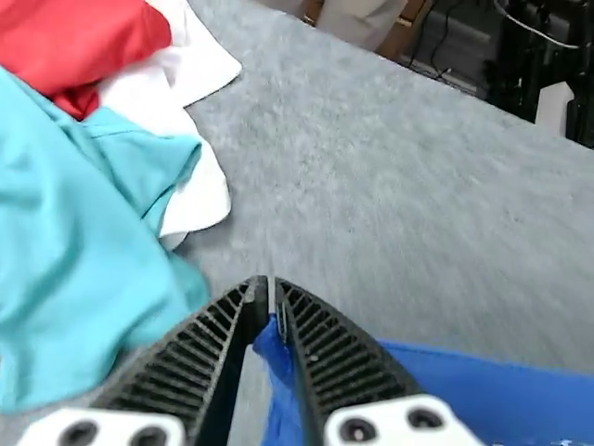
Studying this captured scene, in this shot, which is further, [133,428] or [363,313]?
[363,313]

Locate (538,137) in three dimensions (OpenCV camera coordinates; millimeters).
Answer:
(214, -68, 362)

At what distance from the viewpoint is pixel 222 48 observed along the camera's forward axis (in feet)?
1.177

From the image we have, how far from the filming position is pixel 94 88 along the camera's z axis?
0.329 meters

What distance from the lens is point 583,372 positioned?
0.305 meters

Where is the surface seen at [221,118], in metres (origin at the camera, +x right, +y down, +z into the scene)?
(-0.053, -0.078, 0.336)

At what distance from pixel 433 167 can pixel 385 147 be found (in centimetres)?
4.2

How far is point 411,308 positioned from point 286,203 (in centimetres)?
11.8

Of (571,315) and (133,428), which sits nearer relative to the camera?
(133,428)

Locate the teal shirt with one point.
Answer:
(65, 252)

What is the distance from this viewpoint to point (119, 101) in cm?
32.7

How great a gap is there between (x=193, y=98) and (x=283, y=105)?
7.3 centimetres

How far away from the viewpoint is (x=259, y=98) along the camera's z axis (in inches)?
13.61

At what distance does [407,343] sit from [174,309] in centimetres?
16.2

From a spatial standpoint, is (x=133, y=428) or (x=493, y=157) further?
(x=493, y=157)

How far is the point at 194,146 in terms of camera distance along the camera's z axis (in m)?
0.310

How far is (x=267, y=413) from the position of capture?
27.6cm

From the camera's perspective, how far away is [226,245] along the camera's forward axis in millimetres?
303
